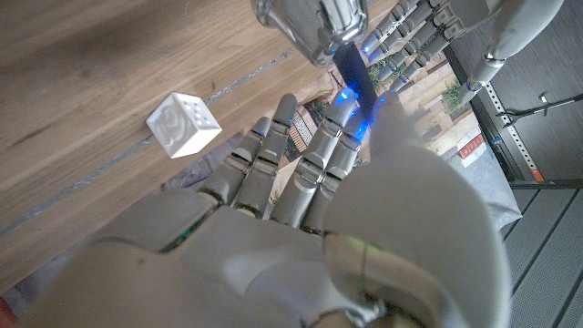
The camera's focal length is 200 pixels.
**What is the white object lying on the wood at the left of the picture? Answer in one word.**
Cube

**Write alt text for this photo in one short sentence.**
A robotic hand with jointed metal fingers reaches over a wooden surface beside a white cube.

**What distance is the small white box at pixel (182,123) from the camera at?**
23.9 centimetres

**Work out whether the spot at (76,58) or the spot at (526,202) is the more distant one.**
The spot at (526,202)

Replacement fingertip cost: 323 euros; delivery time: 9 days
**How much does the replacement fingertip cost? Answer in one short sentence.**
The replacement fingertip costs 323 euros.

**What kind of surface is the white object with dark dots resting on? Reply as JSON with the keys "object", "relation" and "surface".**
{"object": "white cube", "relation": "on", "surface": "wooden surface"}

